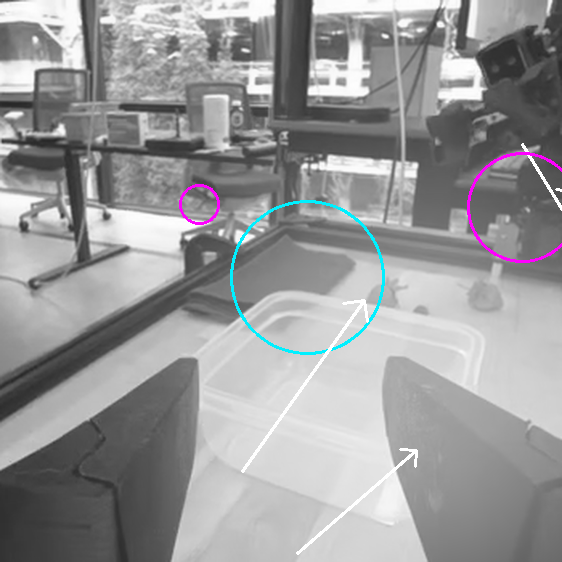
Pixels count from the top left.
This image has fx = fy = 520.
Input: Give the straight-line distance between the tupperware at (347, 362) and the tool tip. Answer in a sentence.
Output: From the fingertips, the distance to the tupperware at (347, 362) comes to 13.4 in.
